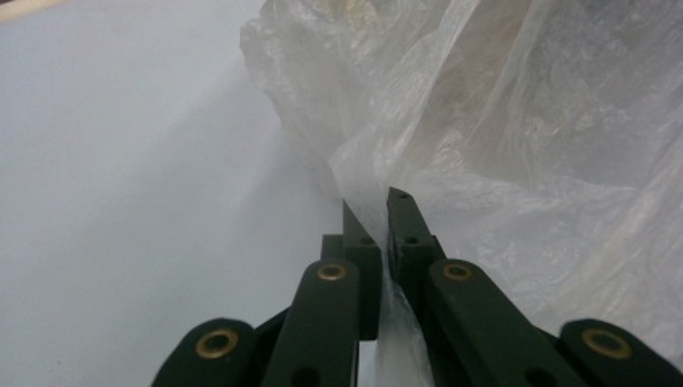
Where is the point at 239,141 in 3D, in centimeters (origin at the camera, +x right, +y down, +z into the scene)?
(-6.0, -3.1, 20.5)

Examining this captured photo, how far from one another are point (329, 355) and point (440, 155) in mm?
154

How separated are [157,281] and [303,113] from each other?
9.9cm

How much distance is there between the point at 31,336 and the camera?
0.456 feet

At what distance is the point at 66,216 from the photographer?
16.9cm

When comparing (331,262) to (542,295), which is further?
(542,295)

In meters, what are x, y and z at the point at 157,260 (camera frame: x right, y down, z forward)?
(-0.085, 0.031, 0.160)

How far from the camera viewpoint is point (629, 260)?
0.530 feet

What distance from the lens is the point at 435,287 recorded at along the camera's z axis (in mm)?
67

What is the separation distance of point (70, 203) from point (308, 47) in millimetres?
141

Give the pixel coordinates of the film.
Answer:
[522, 121]

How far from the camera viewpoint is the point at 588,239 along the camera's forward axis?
16.6 cm

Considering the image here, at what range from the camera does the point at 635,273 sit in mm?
158

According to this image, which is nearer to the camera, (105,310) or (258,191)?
(105,310)

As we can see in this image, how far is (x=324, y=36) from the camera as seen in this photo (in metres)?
0.140

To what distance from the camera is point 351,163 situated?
0.388ft

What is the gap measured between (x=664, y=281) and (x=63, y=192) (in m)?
0.289
